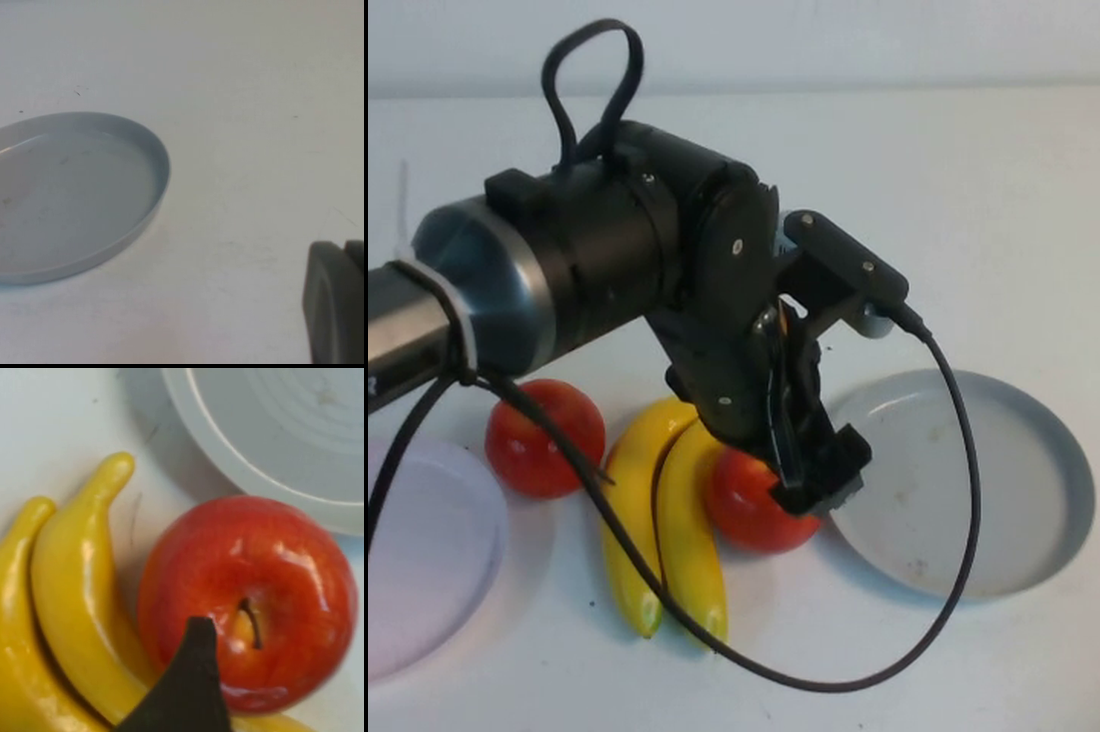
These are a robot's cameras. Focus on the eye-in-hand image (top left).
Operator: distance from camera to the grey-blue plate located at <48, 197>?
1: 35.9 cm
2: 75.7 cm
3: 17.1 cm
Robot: 1
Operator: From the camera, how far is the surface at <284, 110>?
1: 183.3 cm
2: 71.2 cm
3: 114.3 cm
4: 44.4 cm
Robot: 4
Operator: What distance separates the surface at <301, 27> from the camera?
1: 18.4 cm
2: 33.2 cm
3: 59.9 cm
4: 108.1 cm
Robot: 3
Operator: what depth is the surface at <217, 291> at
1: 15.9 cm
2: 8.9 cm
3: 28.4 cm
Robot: 3
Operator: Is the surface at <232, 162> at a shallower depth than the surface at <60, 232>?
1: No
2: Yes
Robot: 1
